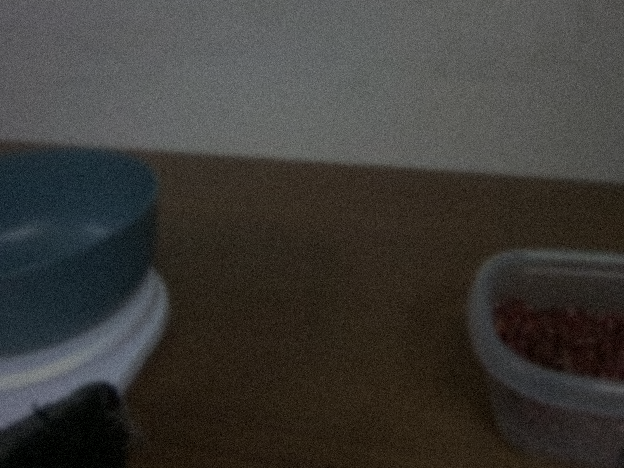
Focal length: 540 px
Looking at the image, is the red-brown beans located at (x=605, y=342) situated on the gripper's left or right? right
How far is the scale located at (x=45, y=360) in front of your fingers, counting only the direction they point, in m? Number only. 0.160
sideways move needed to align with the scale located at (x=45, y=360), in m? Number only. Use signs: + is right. -0.188
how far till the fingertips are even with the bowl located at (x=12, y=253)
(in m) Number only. 0.253
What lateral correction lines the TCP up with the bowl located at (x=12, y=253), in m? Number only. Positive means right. -0.263
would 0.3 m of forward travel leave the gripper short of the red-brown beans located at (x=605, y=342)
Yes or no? No
